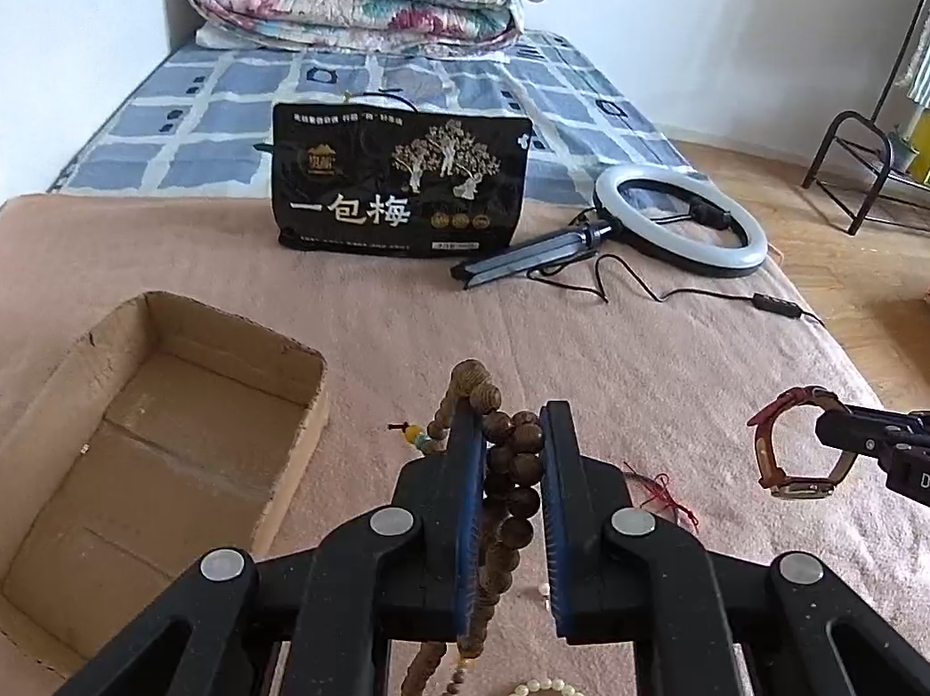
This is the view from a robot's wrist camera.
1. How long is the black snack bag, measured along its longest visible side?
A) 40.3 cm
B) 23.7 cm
B
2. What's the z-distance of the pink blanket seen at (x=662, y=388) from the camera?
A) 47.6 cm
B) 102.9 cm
A
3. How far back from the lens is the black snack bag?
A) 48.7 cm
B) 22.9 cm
A
